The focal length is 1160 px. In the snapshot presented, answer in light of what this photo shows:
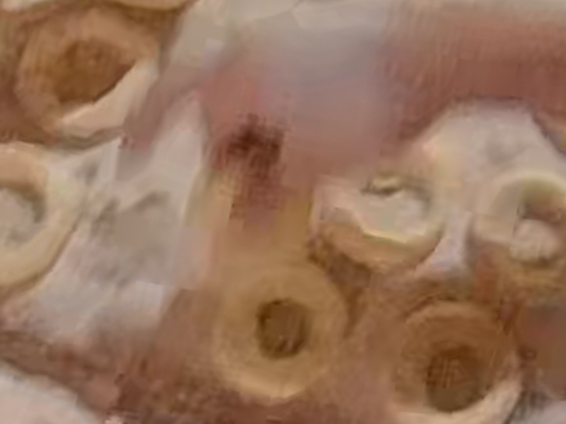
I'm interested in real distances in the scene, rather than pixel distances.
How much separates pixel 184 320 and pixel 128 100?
0.121 meters

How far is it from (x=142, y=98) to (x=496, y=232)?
19.0 centimetres

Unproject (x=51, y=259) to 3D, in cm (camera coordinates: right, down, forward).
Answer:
(-11.1, 2.3, 58.7)

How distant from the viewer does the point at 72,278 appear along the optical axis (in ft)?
1.907

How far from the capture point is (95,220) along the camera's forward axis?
59.3 cm

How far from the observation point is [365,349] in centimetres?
53.8

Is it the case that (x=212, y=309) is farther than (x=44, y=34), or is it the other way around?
(x=44, y=34)

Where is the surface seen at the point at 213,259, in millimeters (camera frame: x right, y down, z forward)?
(-32, 23, 570)

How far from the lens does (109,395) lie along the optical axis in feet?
1.892

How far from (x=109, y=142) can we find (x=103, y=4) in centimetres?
8.1

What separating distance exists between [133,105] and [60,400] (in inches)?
5.91

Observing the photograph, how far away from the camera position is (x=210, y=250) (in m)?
0.570

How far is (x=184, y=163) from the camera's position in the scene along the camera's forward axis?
585 mm

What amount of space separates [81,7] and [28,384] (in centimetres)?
19.8

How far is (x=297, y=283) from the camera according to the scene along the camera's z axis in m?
0.553

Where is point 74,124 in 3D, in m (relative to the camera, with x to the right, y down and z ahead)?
(-0.104, -0.044, 0.613)

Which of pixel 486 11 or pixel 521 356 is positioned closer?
pixel 521 356

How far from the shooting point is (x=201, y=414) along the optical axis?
55.7 centimetres

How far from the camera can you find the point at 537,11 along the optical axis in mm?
594

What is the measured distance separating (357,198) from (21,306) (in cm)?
16.8
